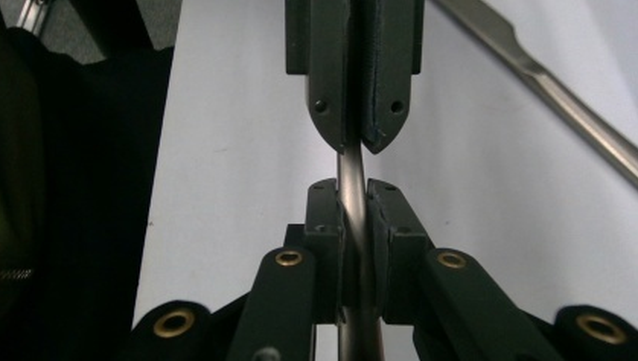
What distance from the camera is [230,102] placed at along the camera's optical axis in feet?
0.554

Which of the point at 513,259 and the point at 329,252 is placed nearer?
the point at 329,252

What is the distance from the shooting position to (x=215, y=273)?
0.138 meters

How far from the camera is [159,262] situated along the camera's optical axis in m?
0.140

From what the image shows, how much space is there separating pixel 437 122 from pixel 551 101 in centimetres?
5.9

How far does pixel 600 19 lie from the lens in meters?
0.186

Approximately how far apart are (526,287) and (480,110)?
0.084m

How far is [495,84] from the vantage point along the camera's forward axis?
0.558 ft

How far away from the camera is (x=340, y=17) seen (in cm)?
6.7

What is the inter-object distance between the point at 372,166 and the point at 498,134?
0.064 metres

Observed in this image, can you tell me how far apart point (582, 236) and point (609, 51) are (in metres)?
0.110

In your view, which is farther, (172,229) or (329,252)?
(172,229)

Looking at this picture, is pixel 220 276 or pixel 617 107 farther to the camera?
pixel 617 107

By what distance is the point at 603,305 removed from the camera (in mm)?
131

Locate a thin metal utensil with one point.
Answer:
[350,171]

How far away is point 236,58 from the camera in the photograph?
0.179 m

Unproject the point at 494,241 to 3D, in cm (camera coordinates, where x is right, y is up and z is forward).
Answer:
(7.5, -2.6, 14.1)

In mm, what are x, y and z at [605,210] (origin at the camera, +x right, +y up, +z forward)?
(126, -13, 145)
